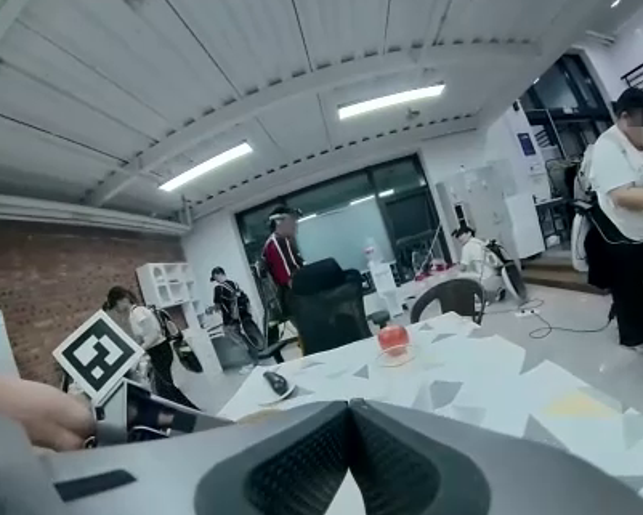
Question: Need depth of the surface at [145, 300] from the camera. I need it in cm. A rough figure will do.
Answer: Around 313 cm.

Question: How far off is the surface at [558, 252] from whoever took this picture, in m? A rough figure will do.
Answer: Around 2.61 m.

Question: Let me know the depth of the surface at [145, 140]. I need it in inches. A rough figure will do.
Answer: Around 88 in.

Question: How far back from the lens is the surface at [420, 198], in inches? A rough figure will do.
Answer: Around 155 in.

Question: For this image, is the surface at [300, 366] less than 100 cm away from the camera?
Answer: Yes.

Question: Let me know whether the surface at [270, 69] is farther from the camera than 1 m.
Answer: Yes.

